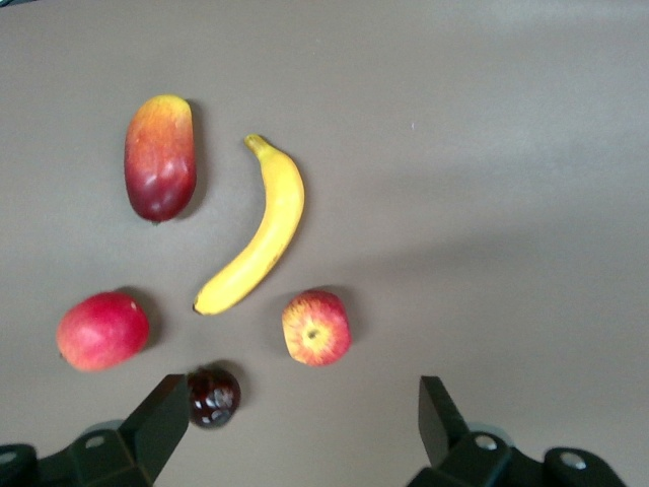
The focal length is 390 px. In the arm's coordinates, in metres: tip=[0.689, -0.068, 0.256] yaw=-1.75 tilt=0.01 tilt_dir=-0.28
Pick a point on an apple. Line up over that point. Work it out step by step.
Apple: pixel (314, 319)
Going straight down, the gripper lands at: (317, 294)
Offset right in the picture ≈ -0.003 m
Offset up in the picture ≈ -0.020 m
Picture right, in the arm's axes = (cos(yaw), sin(yaw)) = (cos(-1.75), sin(-1.75)) = (-0.178, -0.984)
Picture up, in the arm's axes = (-sin(yaw), cos(yaw)) = (0.984, -0.178)
Move = offset right × picture right + offset up × picture up = -0.003 × (-0.178, -0.984) + (-0.020) × (0.984, -0.178) = (-0.019, 0.007) m
Target = tip + move = (0.689, -0.068) + (-0.019, 0.007) = (0.670, -0.061) m
Length of the move = √((-0.019)² + 0.007²) = 0.02025 m
Lined up before the move (within 0.02 m)? 0.02025 ≥ 0.02, so no
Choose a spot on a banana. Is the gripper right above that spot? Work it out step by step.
Banana: pixel (244, 273)
Going straight down, the gripper lands at: (317, 294)
Offset right in the picture ≈ -0.070 m
Offset up in the picture ≈ 0.022 m
Picture right, in the arm's axes = (cos(yaw), sin(yaw)) = (cos(-1.75), sin(-1.75)) = (-0.178, -0.984)
Picture up, in the arm's axes = (-sin(yaw), cos(yaw)) = (0.984, -0.178)
Move = offset right × picture right + offset up × picture up = -0.070 × (-0.178, -0.984) + 0.022 × (0.984, -0.178) = (0.034, 0.065) m
Target = tip + move = (0.689, -0.068) + (0.034, 0.065) = (0.723, -0.003) m
Length of the move = √(0.034² + 0.065²) = 0.073 m
Lined up (within 0.02 m)? 0.073 ≥ 0.02, so no
